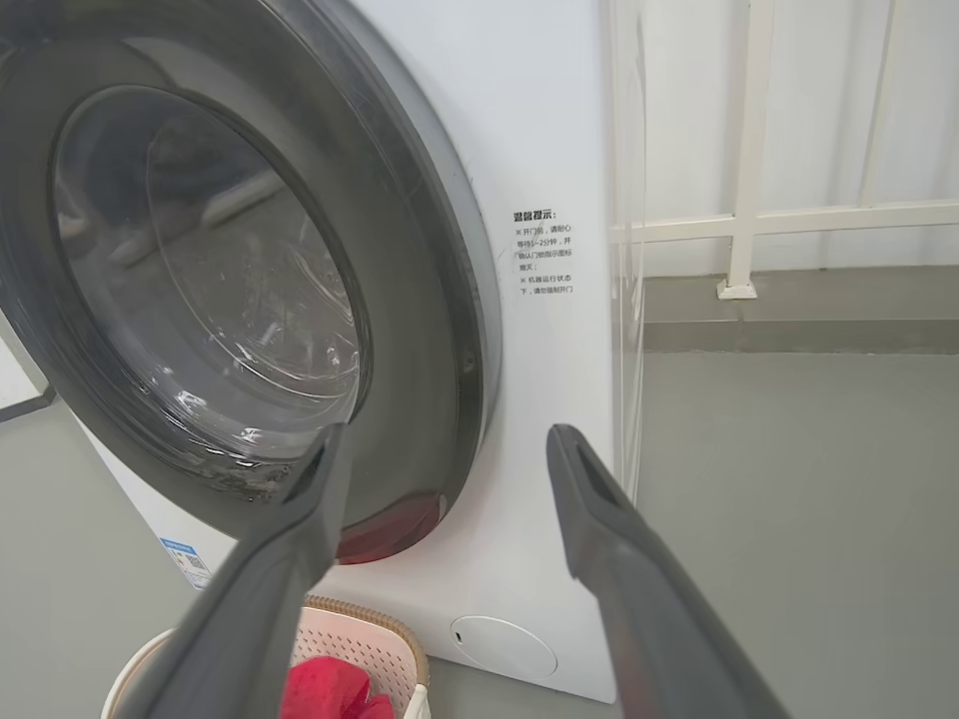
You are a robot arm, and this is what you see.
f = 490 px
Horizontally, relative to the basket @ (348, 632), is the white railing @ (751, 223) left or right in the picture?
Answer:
right
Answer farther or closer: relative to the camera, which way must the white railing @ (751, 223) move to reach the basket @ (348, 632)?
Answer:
closer
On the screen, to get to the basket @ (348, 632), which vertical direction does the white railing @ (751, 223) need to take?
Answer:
down
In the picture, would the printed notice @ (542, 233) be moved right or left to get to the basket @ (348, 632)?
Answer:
left
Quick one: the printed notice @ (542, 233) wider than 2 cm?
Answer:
yes
